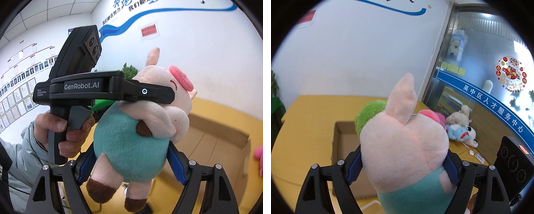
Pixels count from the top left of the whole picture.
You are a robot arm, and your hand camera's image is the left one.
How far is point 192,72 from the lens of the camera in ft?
2.42

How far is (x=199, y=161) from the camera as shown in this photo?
264mm

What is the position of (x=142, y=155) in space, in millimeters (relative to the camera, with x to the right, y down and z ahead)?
(10, 37, 86)

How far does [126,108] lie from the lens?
9.4cm

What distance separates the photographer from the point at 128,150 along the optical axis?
0.281 ft

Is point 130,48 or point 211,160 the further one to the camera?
point 130,48

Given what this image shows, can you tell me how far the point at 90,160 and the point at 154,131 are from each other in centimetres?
6.7

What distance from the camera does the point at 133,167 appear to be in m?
0.09

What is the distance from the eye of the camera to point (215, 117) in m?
0.46

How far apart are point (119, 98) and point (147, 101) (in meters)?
0.03

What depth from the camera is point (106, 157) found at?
0.09 metres

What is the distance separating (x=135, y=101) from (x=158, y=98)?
0.02m

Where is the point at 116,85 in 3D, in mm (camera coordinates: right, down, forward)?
(-10, -21, 69)

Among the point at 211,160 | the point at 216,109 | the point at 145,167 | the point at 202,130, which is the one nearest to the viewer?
the point at 145,167

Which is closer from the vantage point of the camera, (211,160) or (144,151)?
(144,151)

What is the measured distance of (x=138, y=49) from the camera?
3.647 ft

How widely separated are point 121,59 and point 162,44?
30.87 inches
